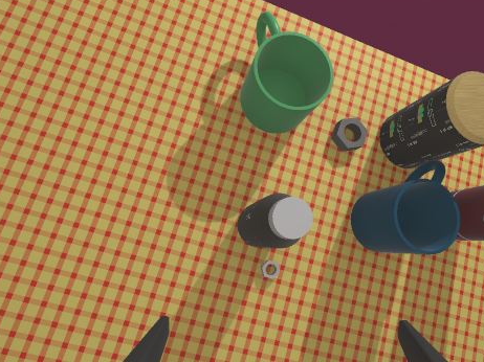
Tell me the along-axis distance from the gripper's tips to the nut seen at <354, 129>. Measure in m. 0.283 m.
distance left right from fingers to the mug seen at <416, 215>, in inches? About 5.8 in to the right.
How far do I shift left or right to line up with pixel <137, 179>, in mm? Just about 130 mm to the left.
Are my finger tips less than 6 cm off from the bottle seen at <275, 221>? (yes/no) No.
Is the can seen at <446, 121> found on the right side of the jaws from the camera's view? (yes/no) Yes.
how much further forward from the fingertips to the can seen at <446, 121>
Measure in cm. I'd say 18.8 cm.
